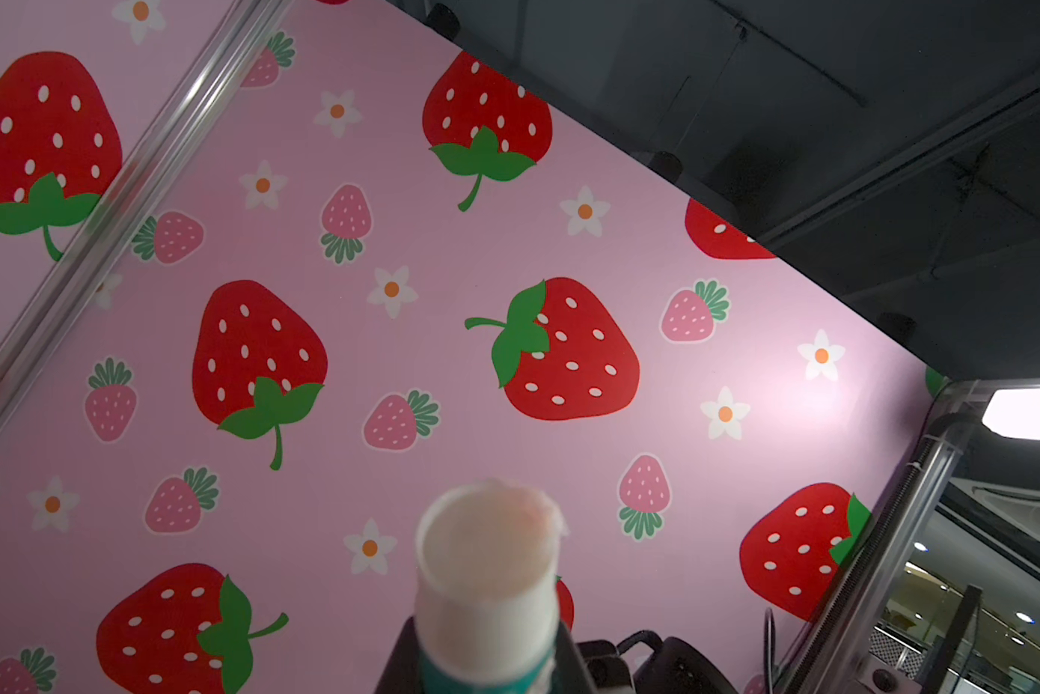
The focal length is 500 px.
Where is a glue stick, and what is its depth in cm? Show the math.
Position in the image: (488, 534)
Edge pixels: (416, 629), (555, 636)
Size in the image = √((555 − 416)² + (636 − 629)²) = 139 px
Actual size ≈ 1.9 cm
Depth = focal length × actual size / size in the image = 500 × 1.9 / 139 = 6.8 cm
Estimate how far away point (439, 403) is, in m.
0.622
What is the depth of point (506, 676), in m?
0.065
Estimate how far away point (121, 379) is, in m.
0.618
